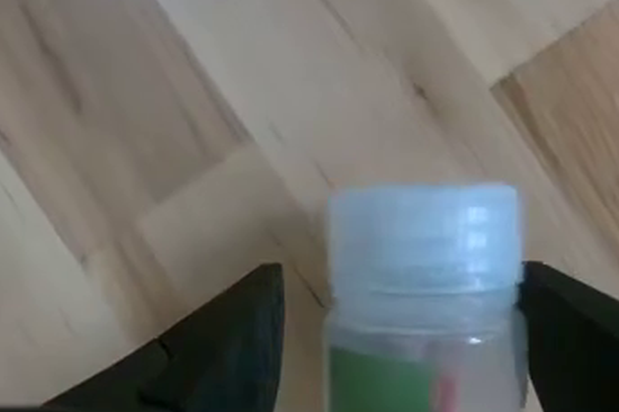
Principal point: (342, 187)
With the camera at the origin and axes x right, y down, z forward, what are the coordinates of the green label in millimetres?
(4, 34, 97)
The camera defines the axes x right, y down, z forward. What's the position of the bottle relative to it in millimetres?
(11, 23, 96)
